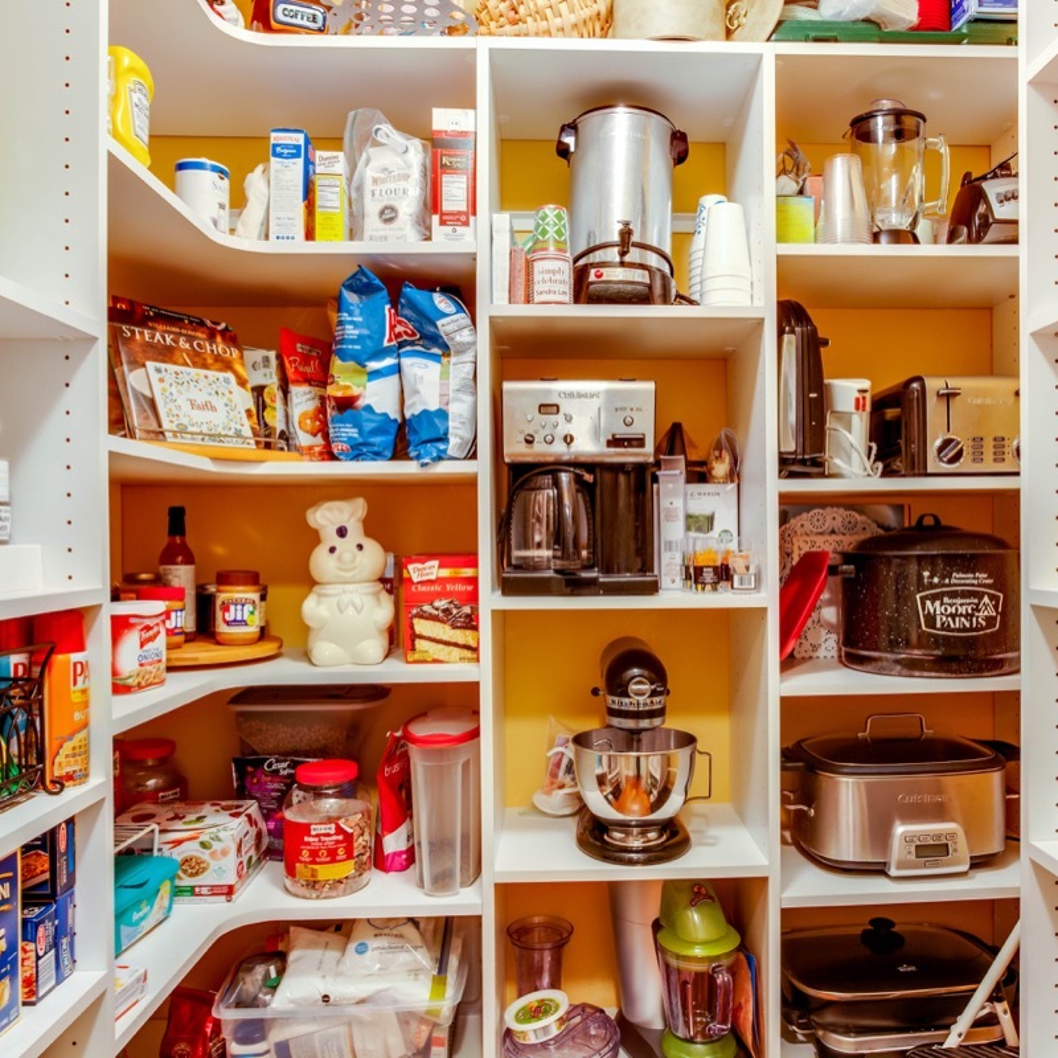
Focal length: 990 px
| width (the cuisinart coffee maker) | 0.23 m |
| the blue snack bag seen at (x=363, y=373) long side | 0.31 m |
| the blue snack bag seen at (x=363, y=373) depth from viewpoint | 1.60 m |
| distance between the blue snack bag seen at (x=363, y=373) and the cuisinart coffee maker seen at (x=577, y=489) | 0.40 m |
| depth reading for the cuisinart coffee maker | 1.61 m |
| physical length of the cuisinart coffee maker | 0.35 m |
